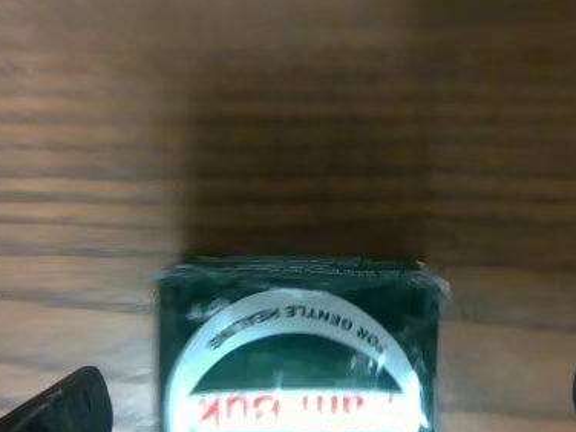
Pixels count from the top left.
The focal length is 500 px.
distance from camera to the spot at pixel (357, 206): 128 mm.
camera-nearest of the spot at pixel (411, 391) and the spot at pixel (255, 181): The spot at pixel (411, 391).
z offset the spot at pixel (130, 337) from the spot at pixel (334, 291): 37 mm.
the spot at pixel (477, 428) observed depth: 129 mm.
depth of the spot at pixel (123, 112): 131 mm.
